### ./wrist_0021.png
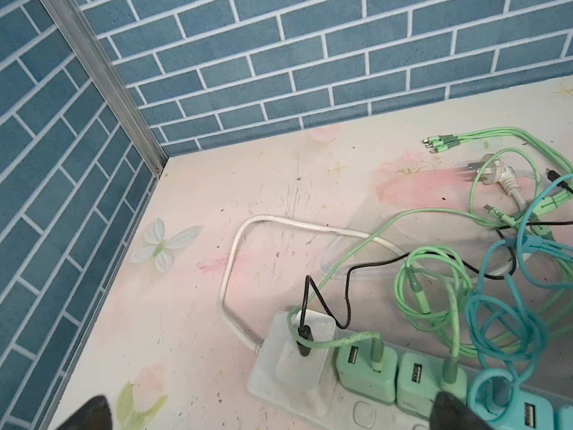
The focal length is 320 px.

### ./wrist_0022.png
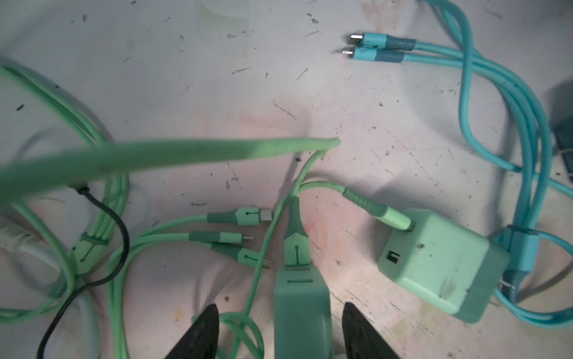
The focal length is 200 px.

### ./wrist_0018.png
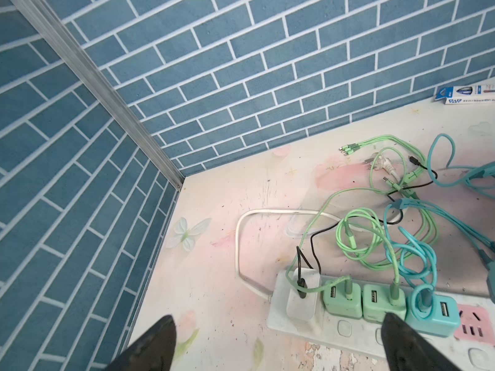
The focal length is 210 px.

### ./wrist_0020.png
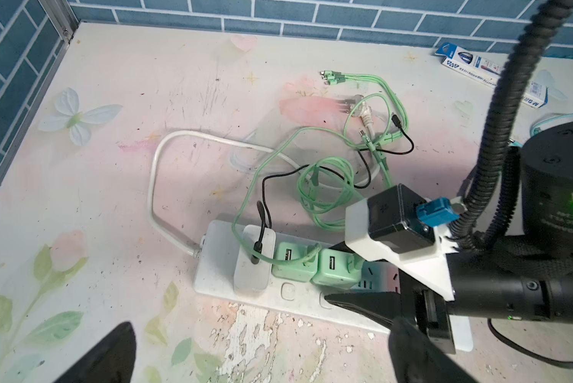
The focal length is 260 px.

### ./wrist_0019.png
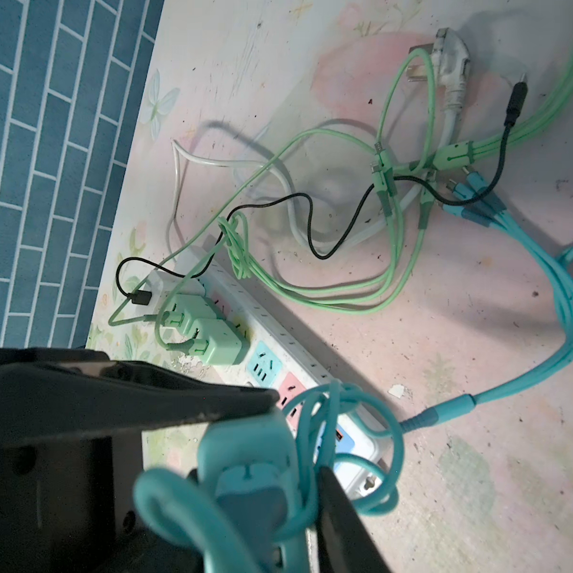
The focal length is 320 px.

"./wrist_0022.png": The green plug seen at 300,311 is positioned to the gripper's right.
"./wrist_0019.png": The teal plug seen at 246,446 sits 8.3 cm from the camera.
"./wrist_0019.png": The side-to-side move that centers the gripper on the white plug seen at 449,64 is 13.5 cm right.
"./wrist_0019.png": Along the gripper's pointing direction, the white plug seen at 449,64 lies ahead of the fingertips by 20.1 cm.
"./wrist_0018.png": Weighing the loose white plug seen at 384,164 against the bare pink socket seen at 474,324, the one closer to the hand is the bare pink socket.
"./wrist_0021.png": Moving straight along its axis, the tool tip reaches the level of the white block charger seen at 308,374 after 9.1 cm.
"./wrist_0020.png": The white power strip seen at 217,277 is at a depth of 29.4 cm.
